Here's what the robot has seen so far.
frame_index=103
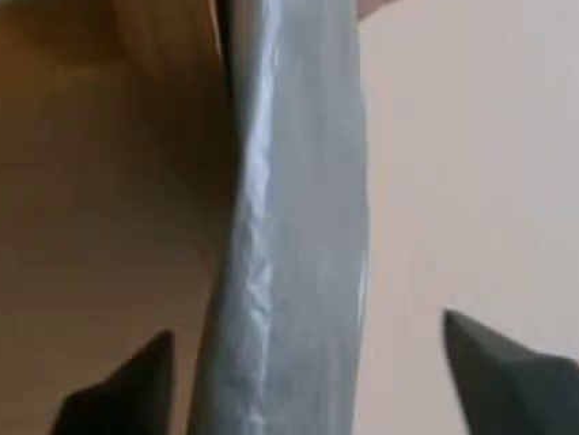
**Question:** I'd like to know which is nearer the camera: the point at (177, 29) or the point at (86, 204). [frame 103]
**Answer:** point at (177, 29)

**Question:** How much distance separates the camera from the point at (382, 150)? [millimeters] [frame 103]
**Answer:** 444

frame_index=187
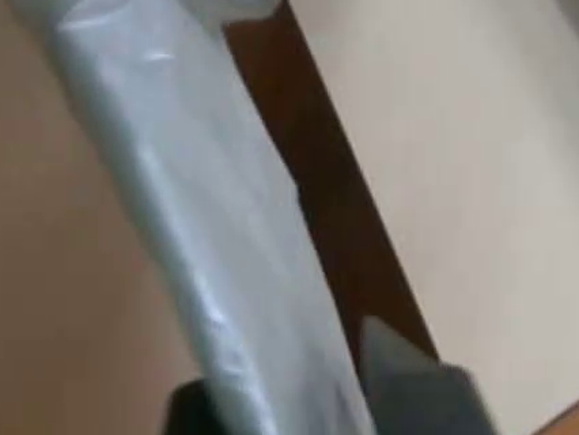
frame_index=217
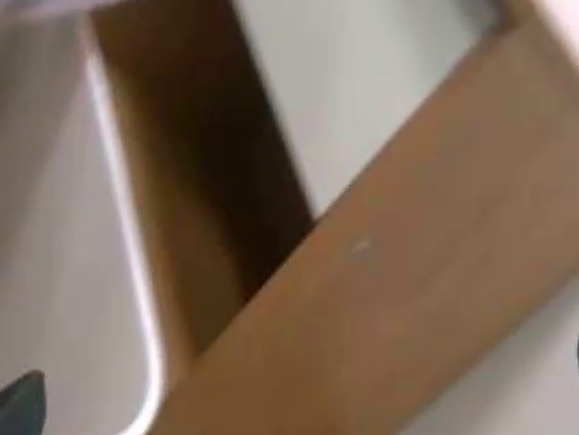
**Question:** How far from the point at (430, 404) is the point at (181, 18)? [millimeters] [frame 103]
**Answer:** 335

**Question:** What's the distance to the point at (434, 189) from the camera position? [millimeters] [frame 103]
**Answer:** 433

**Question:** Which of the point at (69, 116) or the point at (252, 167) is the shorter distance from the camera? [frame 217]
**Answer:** point at (69, 116)

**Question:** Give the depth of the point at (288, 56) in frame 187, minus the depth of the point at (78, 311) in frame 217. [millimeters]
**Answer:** 231

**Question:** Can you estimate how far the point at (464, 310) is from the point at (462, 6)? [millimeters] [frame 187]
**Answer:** 136

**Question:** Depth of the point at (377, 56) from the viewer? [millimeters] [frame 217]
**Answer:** 434

